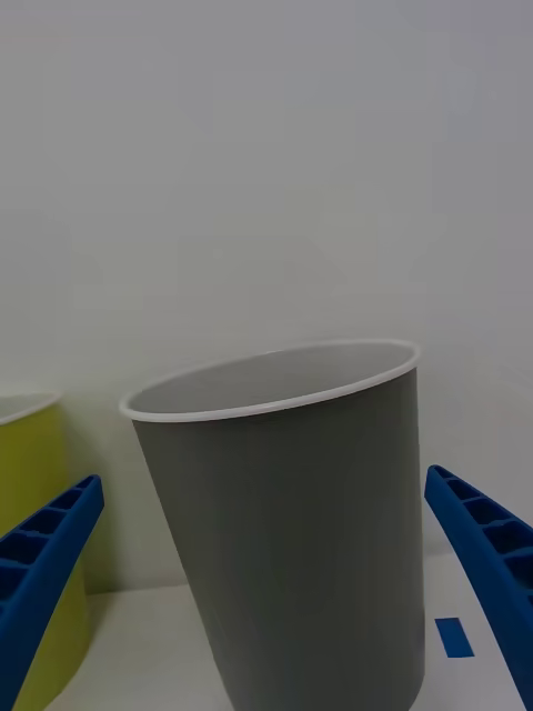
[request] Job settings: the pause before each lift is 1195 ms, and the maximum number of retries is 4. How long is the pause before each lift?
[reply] The pause before each lift is 1195 ms.
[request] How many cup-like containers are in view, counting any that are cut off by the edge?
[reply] There are two cup-like containers in view.
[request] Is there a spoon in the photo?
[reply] No, there isn't.
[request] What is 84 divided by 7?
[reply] It is 12.
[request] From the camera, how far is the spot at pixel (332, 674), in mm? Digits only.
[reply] 258
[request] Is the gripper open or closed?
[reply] It is open.
